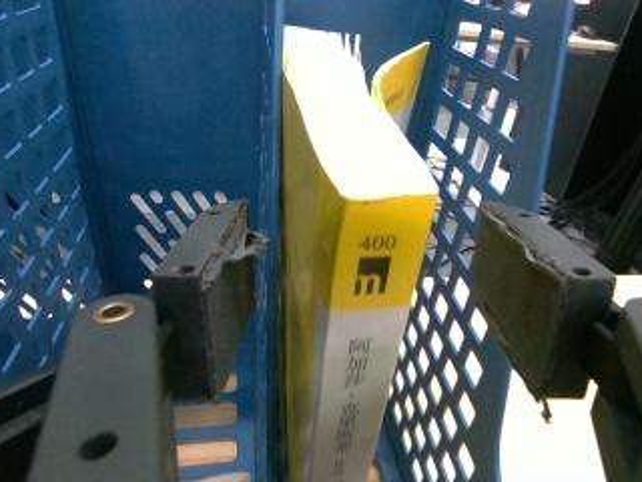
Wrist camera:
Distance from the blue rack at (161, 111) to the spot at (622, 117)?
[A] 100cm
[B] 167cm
[B]
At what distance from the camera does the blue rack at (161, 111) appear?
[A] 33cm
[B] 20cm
[B]
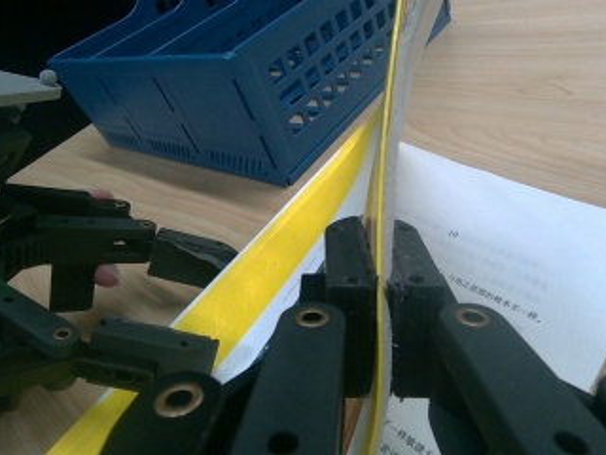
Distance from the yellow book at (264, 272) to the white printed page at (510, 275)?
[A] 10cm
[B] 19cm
[A]
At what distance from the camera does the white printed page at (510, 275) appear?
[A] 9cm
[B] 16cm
[B]
